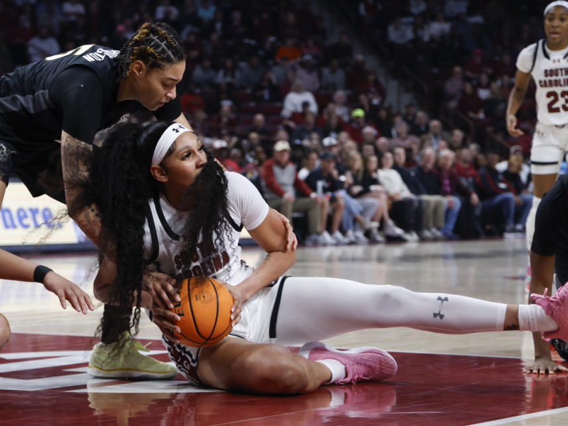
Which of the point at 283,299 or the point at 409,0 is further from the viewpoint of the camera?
the point at 409,0

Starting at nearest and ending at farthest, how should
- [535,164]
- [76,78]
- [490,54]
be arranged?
[76,78] < [535,164] < [490,54]

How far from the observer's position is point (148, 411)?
320cm

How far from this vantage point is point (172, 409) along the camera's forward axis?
3.23 meters

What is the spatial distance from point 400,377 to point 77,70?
1925 millimetres

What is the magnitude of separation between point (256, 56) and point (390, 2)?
22.0 feet

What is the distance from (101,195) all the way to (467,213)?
13721 mm

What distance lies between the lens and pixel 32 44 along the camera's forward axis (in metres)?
15.4

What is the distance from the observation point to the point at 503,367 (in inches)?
160

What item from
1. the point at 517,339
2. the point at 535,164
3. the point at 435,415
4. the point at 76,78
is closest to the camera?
the point at 435,415

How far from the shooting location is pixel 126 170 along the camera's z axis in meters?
3.38

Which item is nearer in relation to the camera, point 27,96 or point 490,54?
point 27,96

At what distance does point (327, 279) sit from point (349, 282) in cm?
9

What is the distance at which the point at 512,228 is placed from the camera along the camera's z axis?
54.8ft

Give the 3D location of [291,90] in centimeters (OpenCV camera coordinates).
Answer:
(16, -247, 1759)

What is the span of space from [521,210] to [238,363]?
14.5 m

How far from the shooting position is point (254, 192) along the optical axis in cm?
353

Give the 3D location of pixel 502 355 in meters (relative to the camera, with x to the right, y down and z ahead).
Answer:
(1.10, 0.72, 4.42)

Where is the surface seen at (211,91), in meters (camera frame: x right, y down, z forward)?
(-1.41, -2.36, 17.04)

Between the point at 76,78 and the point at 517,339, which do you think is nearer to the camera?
the point at 76,78

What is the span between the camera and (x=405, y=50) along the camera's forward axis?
21.9 metres

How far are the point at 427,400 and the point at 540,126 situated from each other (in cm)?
433

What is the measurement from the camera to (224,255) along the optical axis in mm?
3537
